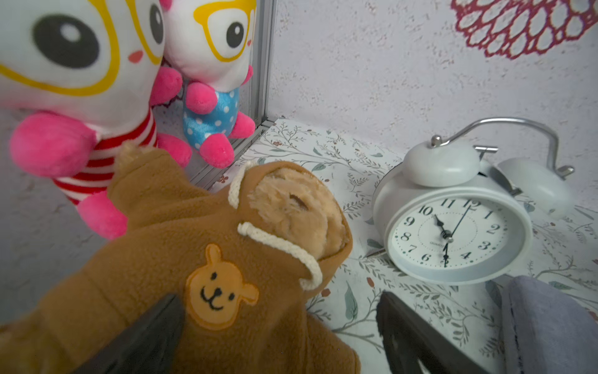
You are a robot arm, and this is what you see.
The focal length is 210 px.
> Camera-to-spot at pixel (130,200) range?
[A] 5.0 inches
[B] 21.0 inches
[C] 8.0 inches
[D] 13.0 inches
A
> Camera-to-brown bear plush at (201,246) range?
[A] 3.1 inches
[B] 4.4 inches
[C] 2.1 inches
B
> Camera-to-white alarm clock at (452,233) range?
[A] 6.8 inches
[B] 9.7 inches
A
